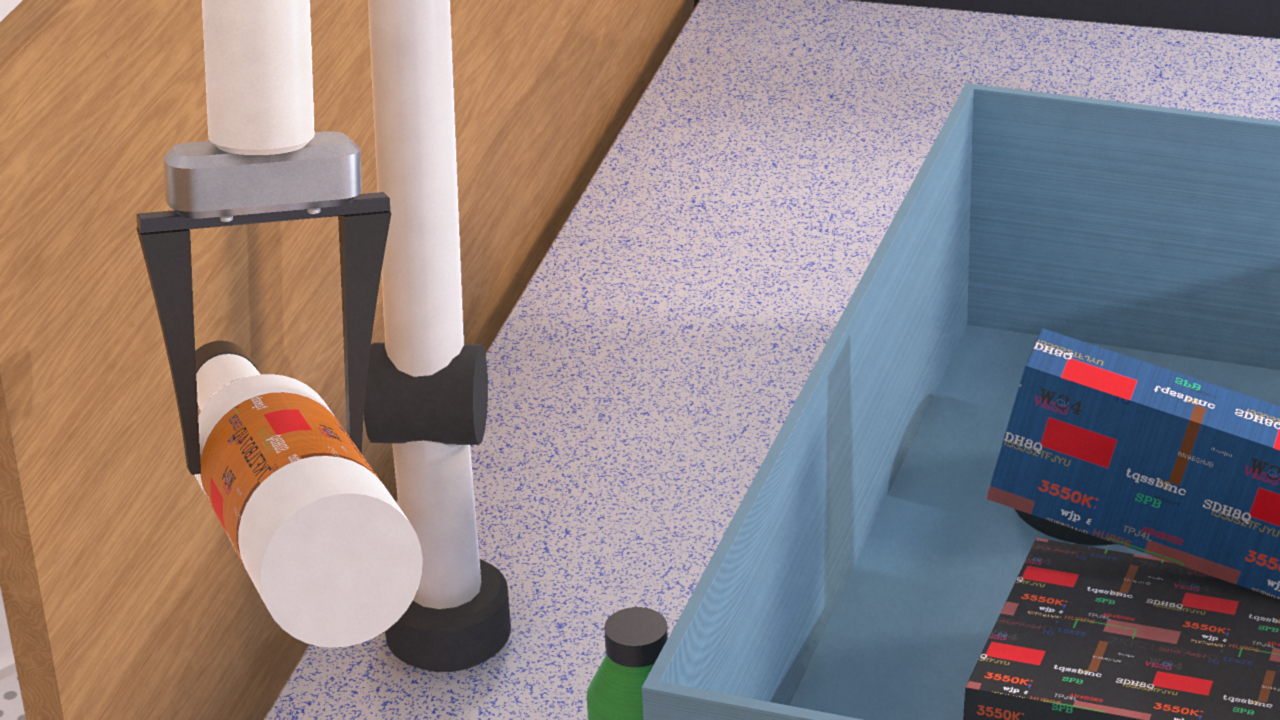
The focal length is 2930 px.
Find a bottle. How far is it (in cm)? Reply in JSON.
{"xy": [301, 504], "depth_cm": 105.2}
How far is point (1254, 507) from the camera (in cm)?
147.3
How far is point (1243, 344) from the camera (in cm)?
179.2
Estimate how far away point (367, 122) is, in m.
1.640
